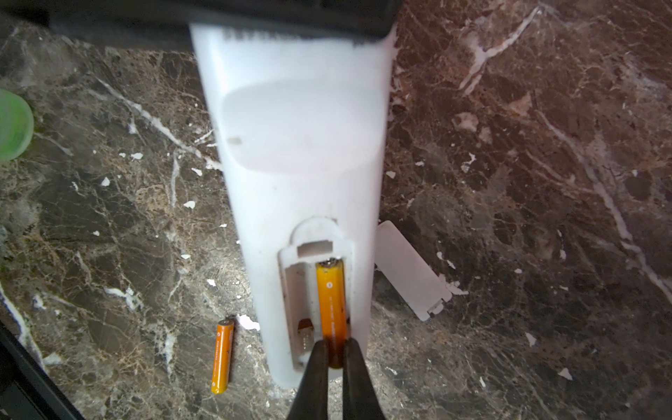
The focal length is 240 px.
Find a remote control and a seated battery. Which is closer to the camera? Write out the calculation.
Remote control: pixel (302, 144), depth ≈ 6.2 cm
Seated battery: pixel (330, 302), depth ≈ 8.6 cm
Depths: 6.2 < 8.6
Answer: remote control
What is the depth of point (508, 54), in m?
0.156
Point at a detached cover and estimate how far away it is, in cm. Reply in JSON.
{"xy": [407, 268], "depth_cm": 15.3}
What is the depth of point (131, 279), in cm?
17.4
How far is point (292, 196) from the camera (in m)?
0.067
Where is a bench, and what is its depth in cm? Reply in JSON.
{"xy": [508, 144], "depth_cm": 15.5}
